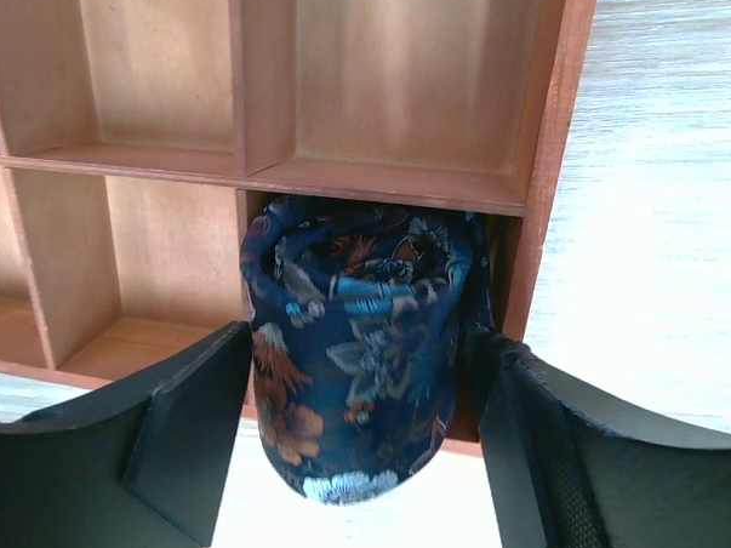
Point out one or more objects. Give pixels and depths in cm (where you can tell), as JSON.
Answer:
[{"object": "rolled dark-blue floral tie", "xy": [358, 348]}, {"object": "orange gridded tray", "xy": [554, 163], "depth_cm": 12.2}]

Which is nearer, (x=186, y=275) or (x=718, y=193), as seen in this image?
(x=718, y=193)

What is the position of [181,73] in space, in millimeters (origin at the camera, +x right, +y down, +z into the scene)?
(-69, -75, 176)

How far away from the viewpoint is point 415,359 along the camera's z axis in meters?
0.120

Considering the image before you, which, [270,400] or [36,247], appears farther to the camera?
[36,247]

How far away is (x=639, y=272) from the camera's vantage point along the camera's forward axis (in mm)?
175

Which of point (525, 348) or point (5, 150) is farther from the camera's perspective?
point (5, 150)

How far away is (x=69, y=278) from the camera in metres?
0.185

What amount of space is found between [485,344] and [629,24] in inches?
4.39

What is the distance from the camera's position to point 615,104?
0.509 ft

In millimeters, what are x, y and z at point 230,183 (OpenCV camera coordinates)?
(-39, -26, 139)

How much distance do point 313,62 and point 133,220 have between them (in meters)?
0.102

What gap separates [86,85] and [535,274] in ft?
0.585

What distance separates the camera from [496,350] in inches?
4.47

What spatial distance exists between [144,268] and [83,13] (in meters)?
0.101

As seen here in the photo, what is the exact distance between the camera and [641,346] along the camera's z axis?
18.5cm

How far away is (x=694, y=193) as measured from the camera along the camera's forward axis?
0.528 feet

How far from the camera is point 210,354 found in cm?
10.6
